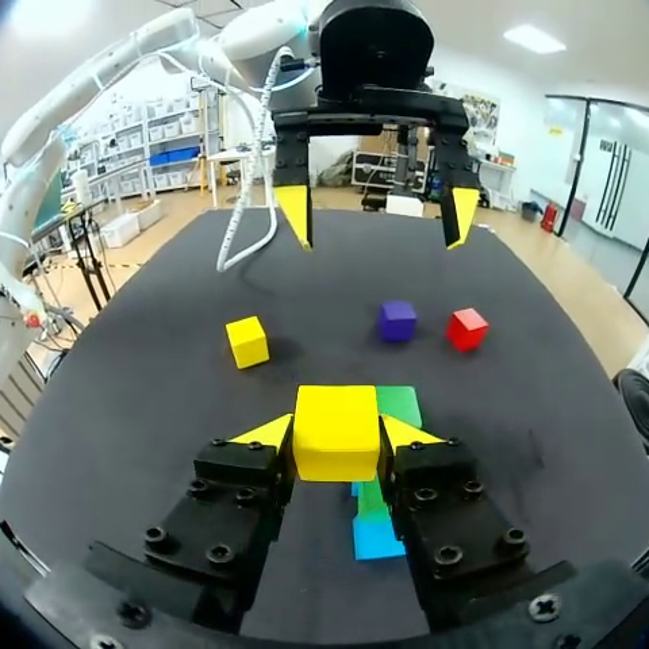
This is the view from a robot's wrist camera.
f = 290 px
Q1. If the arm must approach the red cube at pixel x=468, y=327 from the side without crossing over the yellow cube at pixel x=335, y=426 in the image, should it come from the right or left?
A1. right

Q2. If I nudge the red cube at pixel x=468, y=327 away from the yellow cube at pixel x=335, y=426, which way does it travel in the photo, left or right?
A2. right

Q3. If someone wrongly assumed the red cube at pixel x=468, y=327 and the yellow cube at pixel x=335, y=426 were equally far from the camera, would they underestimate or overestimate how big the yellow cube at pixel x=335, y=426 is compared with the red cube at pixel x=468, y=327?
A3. overestimate

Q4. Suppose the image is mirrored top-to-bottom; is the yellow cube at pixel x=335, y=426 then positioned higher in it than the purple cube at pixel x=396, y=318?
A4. yes

